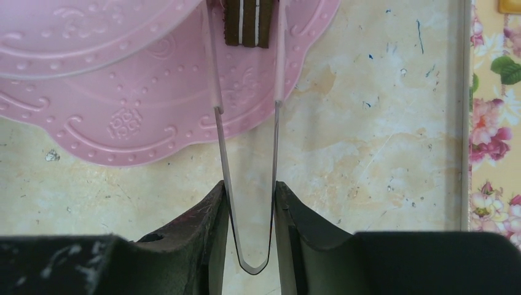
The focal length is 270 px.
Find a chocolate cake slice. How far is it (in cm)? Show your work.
Position in the image: (246, 12)
Opposite edges: (225, 23), (270, 23)
Span in the image = 270 − 225 = 45 px
Actual span ≈ 3.0 cm
Distance from the camera = focal length × actual span ÷ span in the image = 270 × 3.0 ÷ 45 = 18.0 cm
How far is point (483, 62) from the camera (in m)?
0.185
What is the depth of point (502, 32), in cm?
18.5
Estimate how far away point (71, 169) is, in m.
0.184
